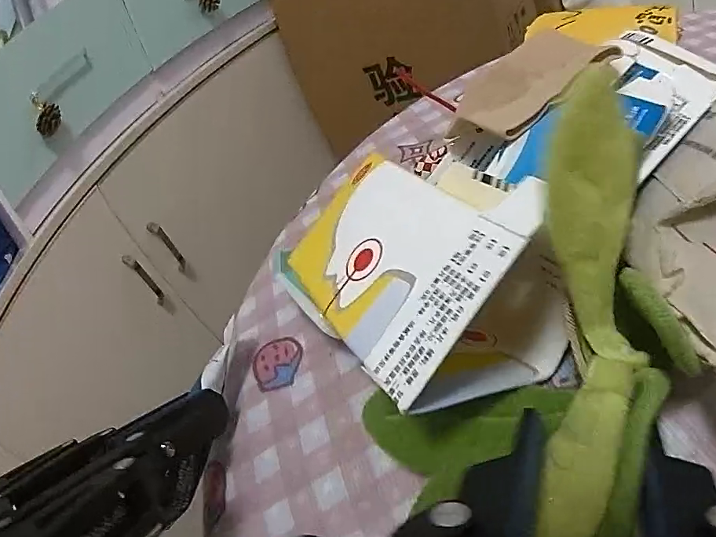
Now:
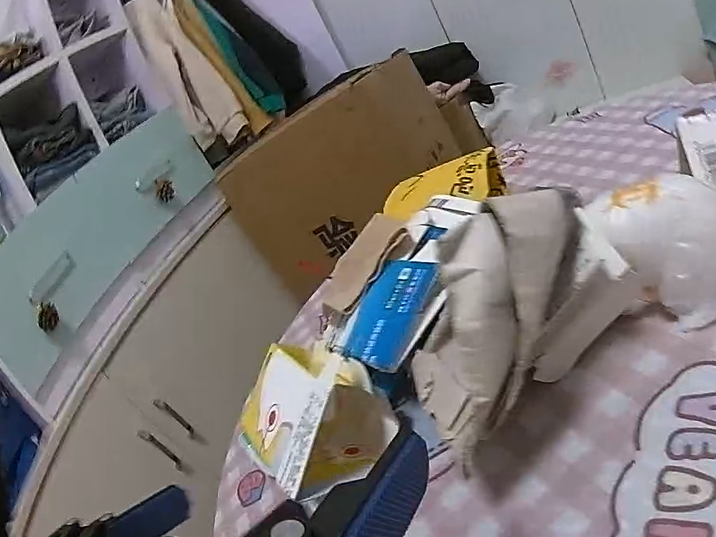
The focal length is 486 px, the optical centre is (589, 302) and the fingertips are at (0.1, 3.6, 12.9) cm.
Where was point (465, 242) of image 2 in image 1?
out of view
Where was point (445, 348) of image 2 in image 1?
[697, 226]
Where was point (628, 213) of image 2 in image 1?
out of view
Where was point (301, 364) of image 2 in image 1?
[443, 188]
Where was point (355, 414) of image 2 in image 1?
[507, 286]
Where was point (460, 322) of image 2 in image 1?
out of view
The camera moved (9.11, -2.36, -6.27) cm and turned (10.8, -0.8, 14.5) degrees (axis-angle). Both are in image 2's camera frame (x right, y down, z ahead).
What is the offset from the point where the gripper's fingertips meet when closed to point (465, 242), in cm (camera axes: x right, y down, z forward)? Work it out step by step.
In image 1: out of view, so can't triangulate
Estimated depth ≈ 15.5 cm
Right of the camera ≈ -4.1 cm
Down from the camera ≈ -2.0 cm
From the fingertips = (right, down, depth) - fingertips = (-4.1, -2.0, 15.5) - (0.1, 3.6, 12.9) = (-4.2, -5.6, 2.6) cm
Between the fingers? no
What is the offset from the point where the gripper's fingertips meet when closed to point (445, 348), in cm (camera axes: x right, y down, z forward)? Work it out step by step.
In image 1: (697, 226)
Lens distortion: small
Without the rotation = (697, 226) rotated by (-10.8, 0.8, -14.5) degrees = (692, 292)
Shift in x = 692 - 445 = 247 px
Pixels from centre = 692 - 589 = 103 px
Depth = (focal length * move right - pixels from centre * move ahead) / shift = (486 * 9.11 - 103 * (-6.27)) / 247 = (4427.46 - (-645.81)) / 247 = 5073.27 / 247 = 20.5 cm
Right of the camera ≈ -6.3 cm
Down from the camera ≈ 2.0 cm
From the fingertips = (right, down, depth) - fingertips = (-6.3, 2.0, 20.5) - (0.1, 3.6, 12.9) = (-6.4, -1.6, 7.6) cm
Between the fingers? no
